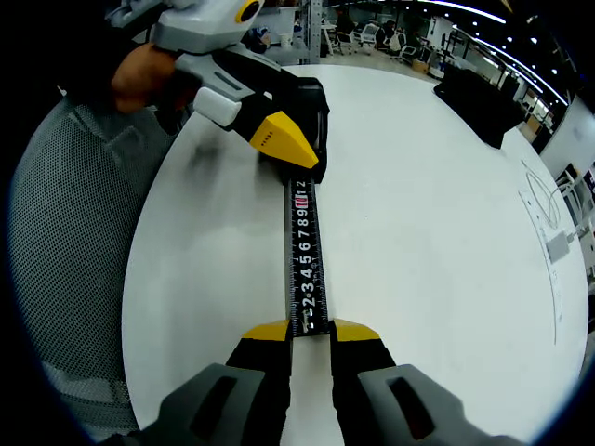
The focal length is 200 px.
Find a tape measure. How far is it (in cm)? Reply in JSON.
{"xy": [309, 311], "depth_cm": 11.4}
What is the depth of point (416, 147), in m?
0.213
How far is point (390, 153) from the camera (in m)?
0.204
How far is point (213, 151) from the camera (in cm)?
21.3
